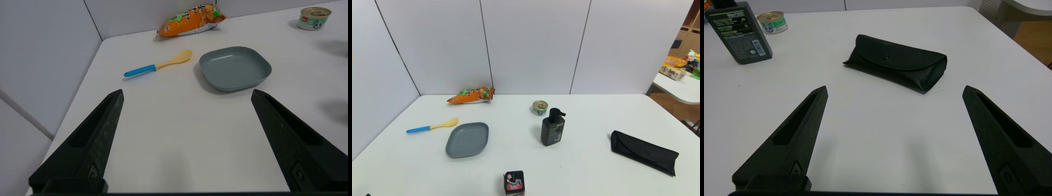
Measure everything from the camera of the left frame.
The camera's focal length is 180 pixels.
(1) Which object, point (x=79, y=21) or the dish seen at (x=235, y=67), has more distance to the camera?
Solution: Point (x=79, y=21).
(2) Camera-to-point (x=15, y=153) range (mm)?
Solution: 254 millimeters.
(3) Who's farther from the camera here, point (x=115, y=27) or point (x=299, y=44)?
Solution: Point (x=115, y=27).
